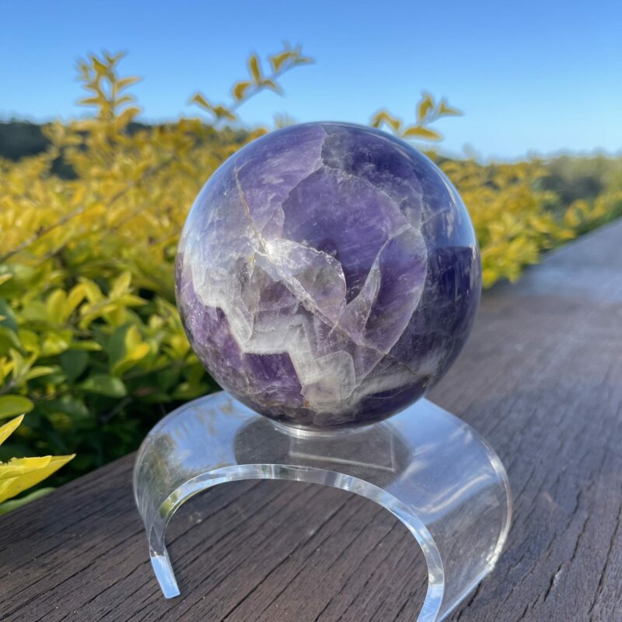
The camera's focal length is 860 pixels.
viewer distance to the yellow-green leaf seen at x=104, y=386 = 14.3 inches
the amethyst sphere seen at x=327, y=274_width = 3.9 inches
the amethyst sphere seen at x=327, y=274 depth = 10.7 inches
